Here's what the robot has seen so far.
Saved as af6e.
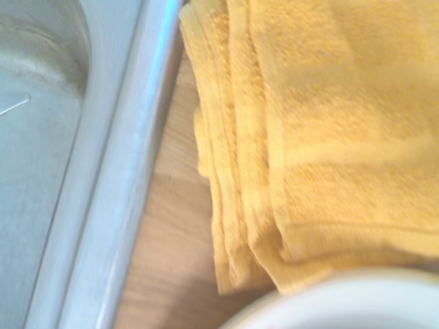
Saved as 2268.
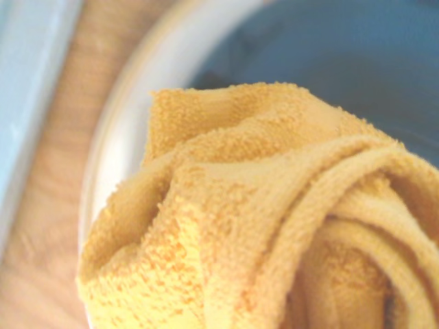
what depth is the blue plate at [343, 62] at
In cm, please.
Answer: 19.0 centimeters
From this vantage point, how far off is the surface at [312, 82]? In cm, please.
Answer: 18.8 centimeters
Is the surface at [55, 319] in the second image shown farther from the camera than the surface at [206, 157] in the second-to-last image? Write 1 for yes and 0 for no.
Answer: 0
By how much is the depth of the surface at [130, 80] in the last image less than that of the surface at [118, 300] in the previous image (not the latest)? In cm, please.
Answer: 4.0 centimeters
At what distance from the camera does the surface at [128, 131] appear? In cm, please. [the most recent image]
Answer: 17.7 centimeters
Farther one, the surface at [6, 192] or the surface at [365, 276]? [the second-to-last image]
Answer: the surface at [6, 192]
